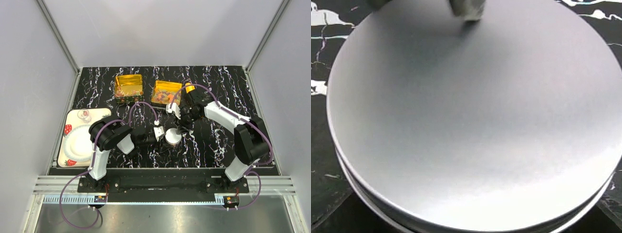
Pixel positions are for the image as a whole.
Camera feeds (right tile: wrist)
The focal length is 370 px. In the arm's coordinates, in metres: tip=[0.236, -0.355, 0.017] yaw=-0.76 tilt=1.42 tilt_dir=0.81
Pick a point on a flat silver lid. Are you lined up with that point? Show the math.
Flat silver lid: at (478, 103)
Where the gripper would land if it went straight down: (476, 189)
Gap right in the picture ≈ 0.001 m
Gap up in the picture ≈ -0.003 m
Picture right, in the arm's axes = (cos(yaw), sin(yaw)) = (cos(-0.76), sin(-0.76)) = (0.725, -0.689)
Picture up, in the arm's axes = (-sin(yaw), cos(yaw)) = (0.689, 0.725)
Move = gap right × picture right + gap up × picture up = 0.001 × (0.725, -0.689) + (-0.003) × (0.689, 0.725) = (-0.001, -0.003) m
New position = tip + move = (0.236, -0.355) + (-0.001, -0.003) = (0.235, -0.358) m
Length of the move = √((-0.001)² + (-0.003)²) = 0.003 m
Lined up (within 0.02 m)? 0.003 < 0.02, so yes
